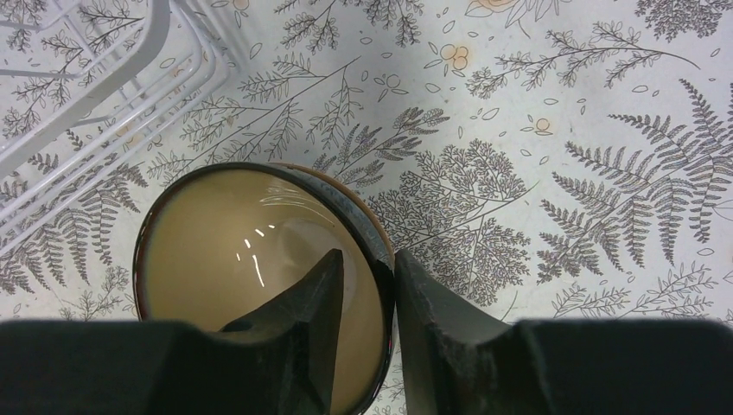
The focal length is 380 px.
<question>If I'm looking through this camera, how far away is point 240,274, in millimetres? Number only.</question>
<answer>174</answer>
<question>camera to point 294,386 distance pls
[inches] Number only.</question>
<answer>2.5</answer>
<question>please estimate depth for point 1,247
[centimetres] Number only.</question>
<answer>26.2</answer>
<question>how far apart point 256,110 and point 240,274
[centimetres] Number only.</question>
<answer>11.3</answer>
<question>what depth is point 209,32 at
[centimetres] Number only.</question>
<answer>23.1</answer>
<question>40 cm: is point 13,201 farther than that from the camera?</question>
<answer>No.</answer>
